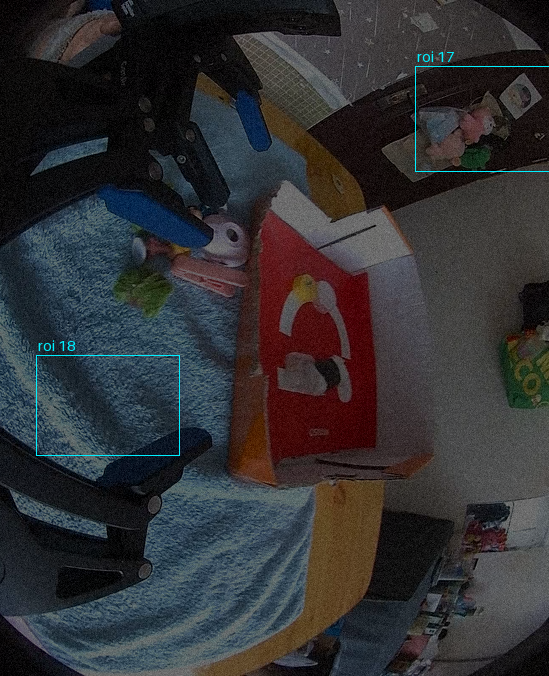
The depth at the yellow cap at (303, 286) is 274 millimeters.
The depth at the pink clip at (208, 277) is 188 millimeters.
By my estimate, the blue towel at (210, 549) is 147 millimeters from the camera.
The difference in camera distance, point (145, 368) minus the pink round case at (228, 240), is -45 millimeters.
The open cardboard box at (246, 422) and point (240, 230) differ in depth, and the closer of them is the open cardboard box at (246, 422).
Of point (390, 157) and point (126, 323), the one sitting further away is point (390, 157).
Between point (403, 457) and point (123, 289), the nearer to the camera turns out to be point (123, 289).
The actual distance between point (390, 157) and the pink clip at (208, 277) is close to 1473 millimeters.
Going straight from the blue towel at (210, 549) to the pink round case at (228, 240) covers 251 millimeters.
